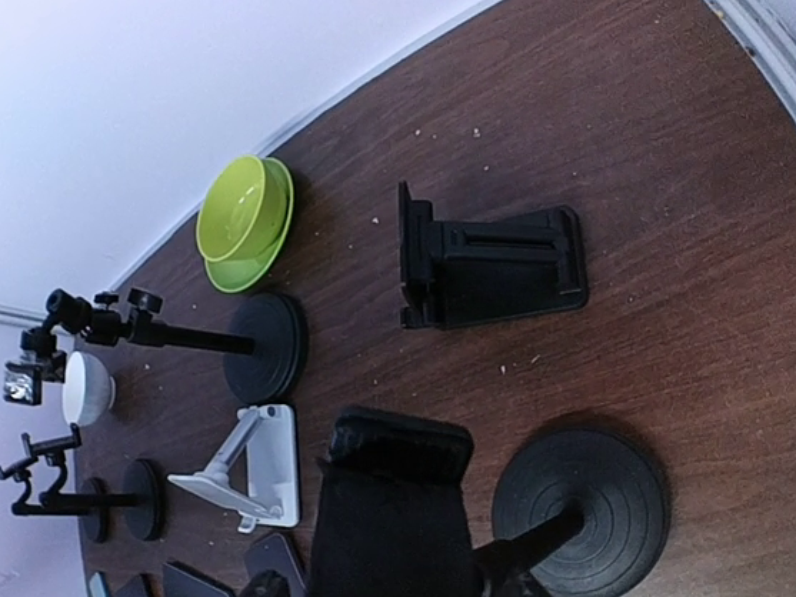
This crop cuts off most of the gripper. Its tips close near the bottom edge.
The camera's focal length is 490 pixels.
**Question:** Give me the side offset to the small white stand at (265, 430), measured from the fingertips.
**Answer:** 11.3 cm to the left

**Question:** Along the tool's pointing axis, how far past the tip is the small white stand?
**Answer:** roughly 29.8 cm

